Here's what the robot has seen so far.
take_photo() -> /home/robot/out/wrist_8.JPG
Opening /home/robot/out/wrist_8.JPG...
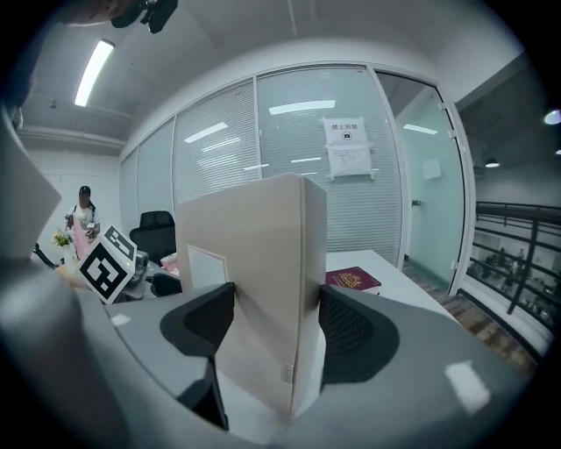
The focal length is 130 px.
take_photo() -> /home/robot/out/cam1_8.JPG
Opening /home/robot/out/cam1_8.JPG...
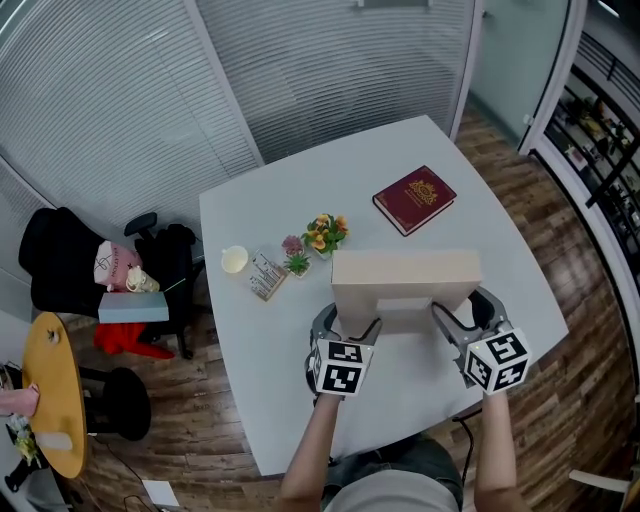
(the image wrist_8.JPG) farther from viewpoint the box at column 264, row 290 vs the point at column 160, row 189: The point at column 160, row 189
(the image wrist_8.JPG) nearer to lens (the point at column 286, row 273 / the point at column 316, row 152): The point at column 286, row 273
